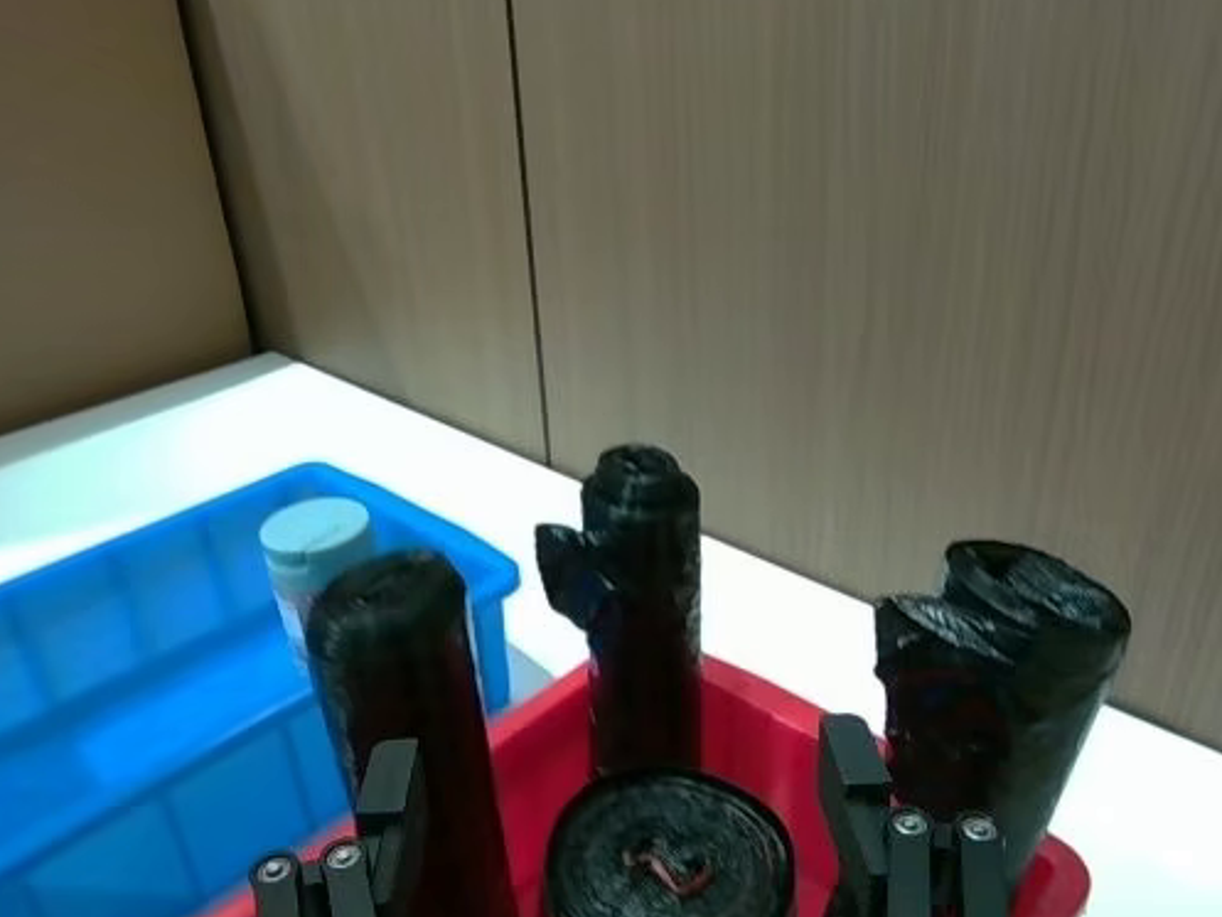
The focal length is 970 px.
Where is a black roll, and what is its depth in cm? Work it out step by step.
Position in the image: (620, 574)
Edges: (556, 609), (697, 609)
Apparent size = 697 − 556 = 141 px
Actual size ≈ 4.7 cm
Distance from the camera = focal length × actual size ÷ apparent size = 970 × 4.7 ÷ 141 = 32.3 cm
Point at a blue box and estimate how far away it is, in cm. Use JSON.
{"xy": [70, 753], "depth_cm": 43.0}
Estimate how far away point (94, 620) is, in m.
0.460
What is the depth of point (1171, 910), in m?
0.339
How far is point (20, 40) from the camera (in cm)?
72.9
